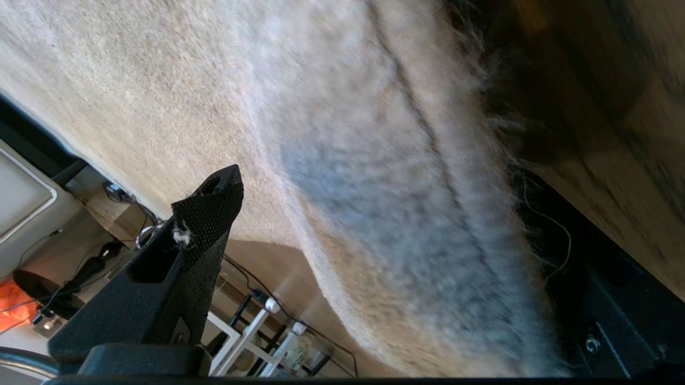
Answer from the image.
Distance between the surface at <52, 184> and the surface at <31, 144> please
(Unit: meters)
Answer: 0.431 m.
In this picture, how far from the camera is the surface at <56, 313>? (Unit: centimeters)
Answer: 173.9 cm.
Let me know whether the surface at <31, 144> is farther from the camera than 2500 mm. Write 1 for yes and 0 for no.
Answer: 0
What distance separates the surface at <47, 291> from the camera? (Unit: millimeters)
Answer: 1828 mm.
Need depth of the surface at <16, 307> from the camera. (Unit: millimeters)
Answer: 1729 mm.
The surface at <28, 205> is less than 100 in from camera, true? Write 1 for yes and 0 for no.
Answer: 1
